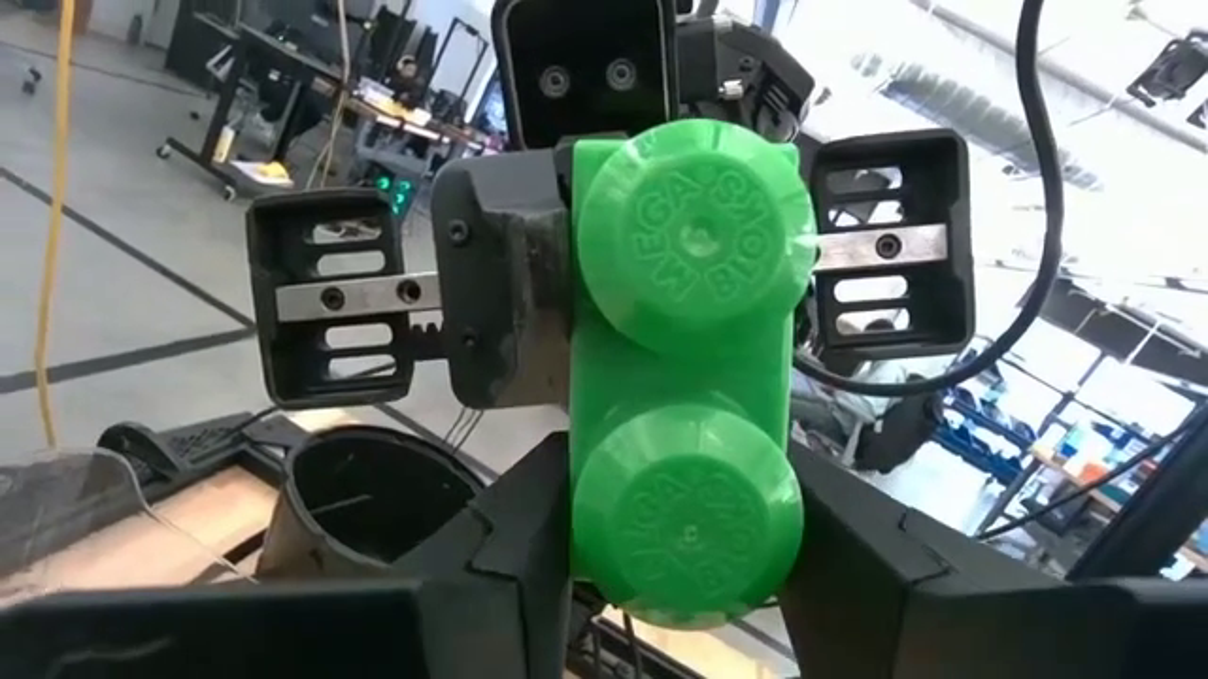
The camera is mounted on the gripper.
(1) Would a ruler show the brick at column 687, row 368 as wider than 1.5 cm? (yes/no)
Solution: Yes
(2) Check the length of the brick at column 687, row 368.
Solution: 6.1 cm.
